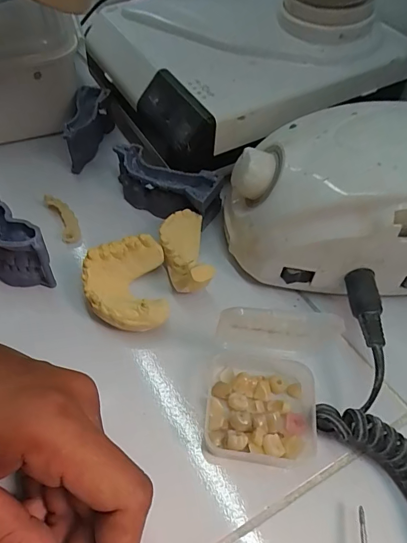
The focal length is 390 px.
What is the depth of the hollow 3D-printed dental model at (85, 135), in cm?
33.0
